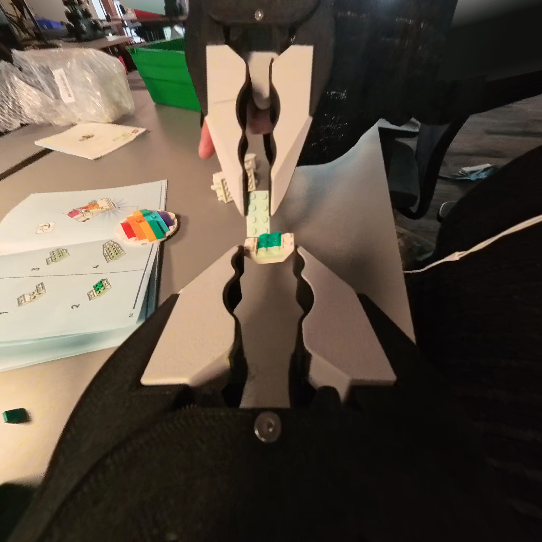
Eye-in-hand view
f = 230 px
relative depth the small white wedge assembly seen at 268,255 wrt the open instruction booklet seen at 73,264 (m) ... -0.07
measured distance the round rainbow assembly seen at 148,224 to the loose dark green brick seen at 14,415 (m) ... 0.18
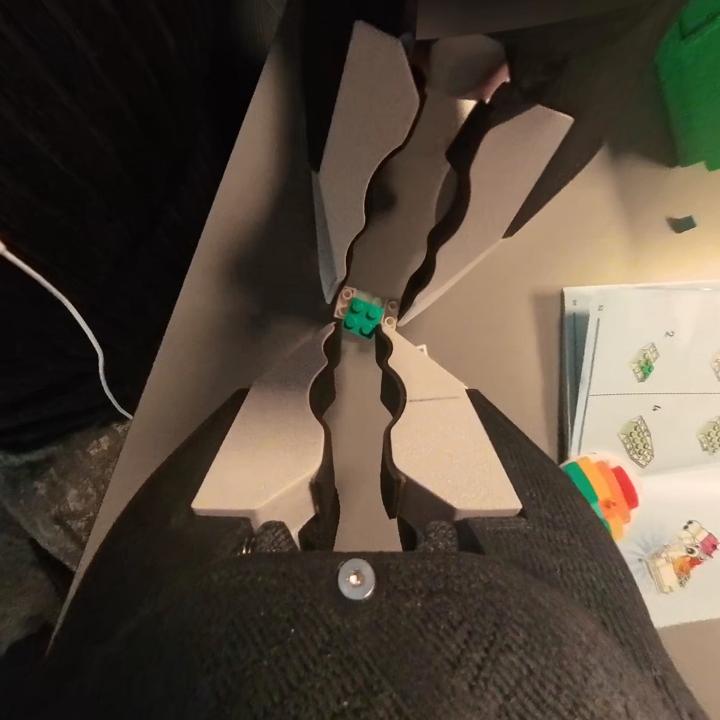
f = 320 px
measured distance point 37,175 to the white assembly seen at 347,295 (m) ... 0.12
